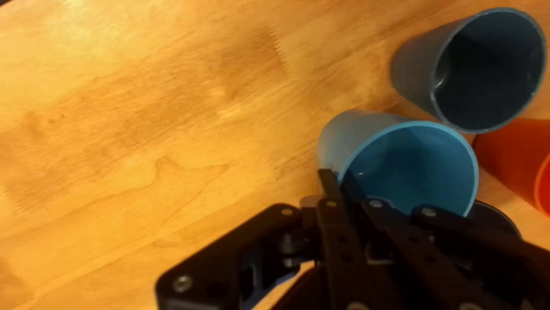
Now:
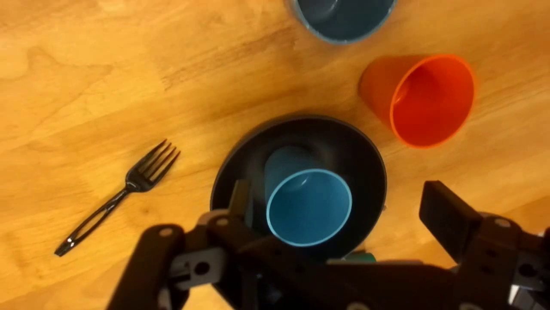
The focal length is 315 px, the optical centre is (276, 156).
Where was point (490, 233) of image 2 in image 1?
on the gripper
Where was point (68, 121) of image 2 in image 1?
[189, 218]
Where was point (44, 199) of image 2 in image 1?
hidden
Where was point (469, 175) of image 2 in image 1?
out of view
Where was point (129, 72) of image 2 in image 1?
[244, 167]
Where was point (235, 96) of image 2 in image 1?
hidden
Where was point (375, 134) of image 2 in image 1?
[490, 196]
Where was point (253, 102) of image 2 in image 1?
hidden
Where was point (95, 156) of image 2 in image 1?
hidden
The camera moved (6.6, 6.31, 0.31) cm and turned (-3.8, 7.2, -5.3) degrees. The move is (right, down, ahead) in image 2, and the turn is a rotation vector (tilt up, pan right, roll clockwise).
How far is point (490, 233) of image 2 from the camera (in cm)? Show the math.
In image 1: it moves with the camera, so can't triangulate
Depth ≈ 10.7 cm
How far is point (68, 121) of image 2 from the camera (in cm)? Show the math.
In image 1: (189, 218)
Lens distortion: small
Corrected for the turn = (189, 218) rotated by (3.8, -7.2, 5.3) degrees = (141, 188)
Shift in x = 141 - 68 = 73 px
Pixels from centre = 141 - 276 = -135 px
Depth = (focal length × move right - pixels from centre × move ahead) / shift = (315 × 6.6 - (-135) × 0.31) / 73 = (2079 - (-41.85)) / 73 = 2120.85 / 73 = 29.1 cm
